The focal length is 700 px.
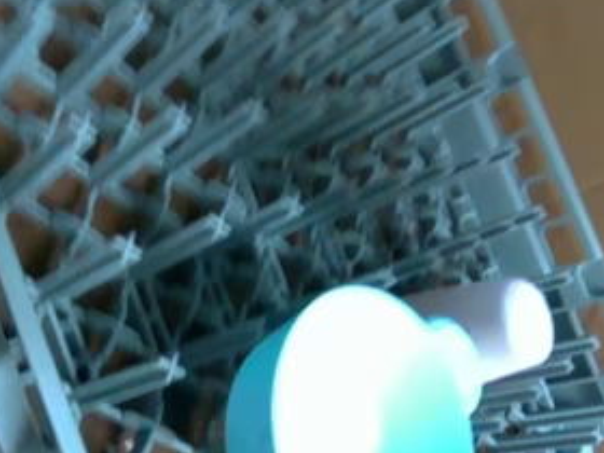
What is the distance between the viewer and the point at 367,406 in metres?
0.33

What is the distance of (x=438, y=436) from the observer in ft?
1.06

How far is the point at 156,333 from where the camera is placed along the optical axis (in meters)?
0.37

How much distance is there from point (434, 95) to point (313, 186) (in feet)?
0.53

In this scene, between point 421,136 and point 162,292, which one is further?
point 421,136

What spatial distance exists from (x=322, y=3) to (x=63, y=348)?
358 millimetres

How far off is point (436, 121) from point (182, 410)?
1.180ft

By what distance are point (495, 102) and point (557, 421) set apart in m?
0.27

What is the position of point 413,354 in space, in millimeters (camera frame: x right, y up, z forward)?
(50, -59, 327)

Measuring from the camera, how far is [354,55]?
56.6 centimetres

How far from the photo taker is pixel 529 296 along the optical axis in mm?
458

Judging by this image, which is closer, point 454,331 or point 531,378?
point 454,331

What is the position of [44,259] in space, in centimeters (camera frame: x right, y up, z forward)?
(-13.0, -1.7, 34.2)

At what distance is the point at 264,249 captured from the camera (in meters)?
0.44

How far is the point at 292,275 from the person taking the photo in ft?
1.50

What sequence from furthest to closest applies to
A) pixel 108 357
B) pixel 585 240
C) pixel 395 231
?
1. pixel 585 240
2. pixel 395 231
3. pixel 108 357

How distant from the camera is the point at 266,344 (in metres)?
0.27

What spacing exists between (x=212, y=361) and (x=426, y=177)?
0.27 m

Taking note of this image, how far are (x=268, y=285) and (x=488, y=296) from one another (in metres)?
0.14

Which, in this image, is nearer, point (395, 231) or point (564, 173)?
point (395, 231)

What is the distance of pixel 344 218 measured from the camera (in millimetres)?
512

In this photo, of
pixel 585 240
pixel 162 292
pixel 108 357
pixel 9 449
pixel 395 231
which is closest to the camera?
pixel 9 449

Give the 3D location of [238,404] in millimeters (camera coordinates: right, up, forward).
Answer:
(-25, -69, 267)
